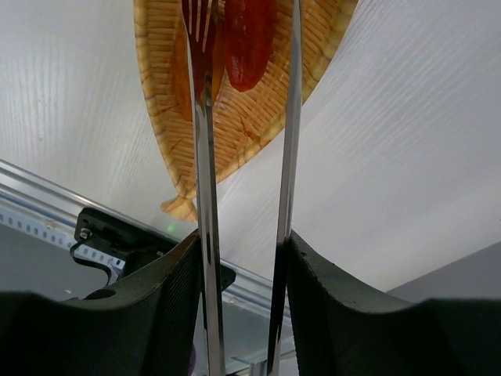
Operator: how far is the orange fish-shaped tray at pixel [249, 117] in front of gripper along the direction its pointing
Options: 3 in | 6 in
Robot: 3 in
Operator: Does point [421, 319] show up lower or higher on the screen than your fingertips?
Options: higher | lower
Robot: lower
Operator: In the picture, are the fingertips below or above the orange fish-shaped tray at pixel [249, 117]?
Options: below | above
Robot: below
